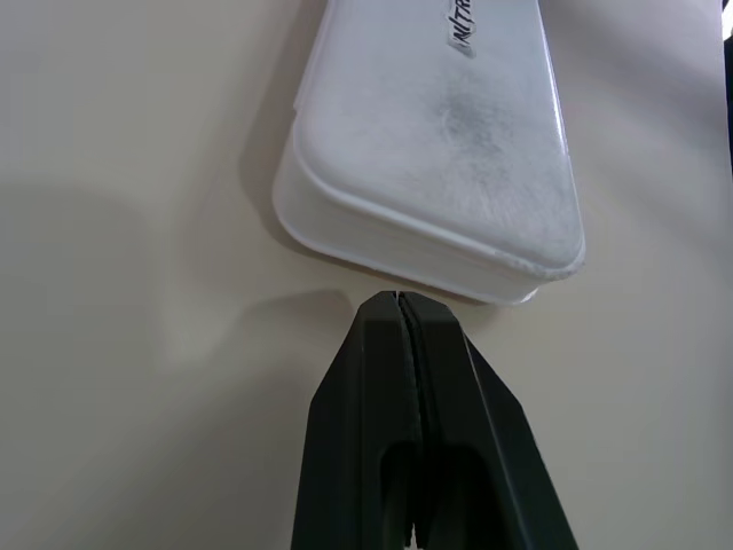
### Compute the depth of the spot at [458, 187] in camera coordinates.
~0.102 m.

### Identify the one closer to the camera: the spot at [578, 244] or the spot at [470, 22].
The spot at [578, 244].

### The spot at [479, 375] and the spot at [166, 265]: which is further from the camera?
The spot at [166, 265].

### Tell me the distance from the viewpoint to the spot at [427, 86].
~0.114 m.

